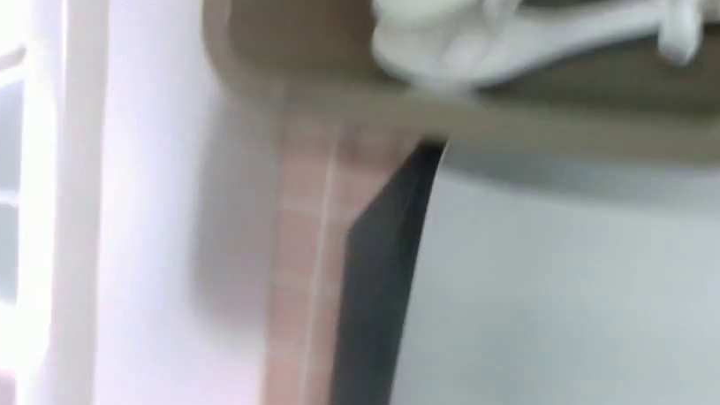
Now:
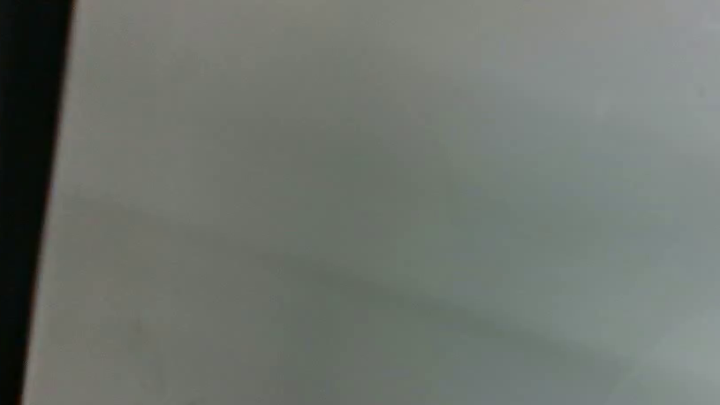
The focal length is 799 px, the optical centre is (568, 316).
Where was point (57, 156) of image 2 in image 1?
[398, 381]
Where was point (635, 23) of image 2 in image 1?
[631, 311]
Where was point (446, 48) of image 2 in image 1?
[554, 326]
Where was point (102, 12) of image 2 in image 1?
[417, 320]
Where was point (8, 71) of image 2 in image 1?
[380, 346]
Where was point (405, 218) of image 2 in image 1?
[541, 401]
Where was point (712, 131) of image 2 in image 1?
[671, 355]
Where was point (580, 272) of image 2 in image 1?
out of view
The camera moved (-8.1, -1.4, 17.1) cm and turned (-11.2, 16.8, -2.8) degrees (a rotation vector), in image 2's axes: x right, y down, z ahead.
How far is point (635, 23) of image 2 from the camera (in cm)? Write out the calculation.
Same point in image 1: (631, 311)
Lens distortion: small
Corrected for the turn = (631, 311) rotated by (11.2, -16.8, 2.8) degrees = (396, 147)
Parallax in x = 396 - 635 = -239 px
Pixels from centre = 396 - 568 = -172 px
Depth = (focal length * move right - pixels from centre * move ahead) / parallax = (799 * (-8.1) - (-172) * 17.1) / (-239) = (-6471.9 - (-2941.2)) / (-239) = -3530.7 / (-239) = 14.8 cm
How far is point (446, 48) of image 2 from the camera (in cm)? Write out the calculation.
Same point in image 1: (554, 326)
Lens distortion: small
Corrected for the turn = (554, 326) rotated by (11.2, -16.8, 2.8) degrees = (312, 157)
Parallax in x = 312 - 446 = -134 px
Pixels from centre = 312 - 568 = -256 px
Depth = (focal length * move right - pixels from centre * move ahead) / parallax = (799 * (-8.1) - (-256) * 17.1) / (-134) = (-6471.9 - (-4377.6)) / (-134) = -2094.3 / (-134) = 15.6 cm
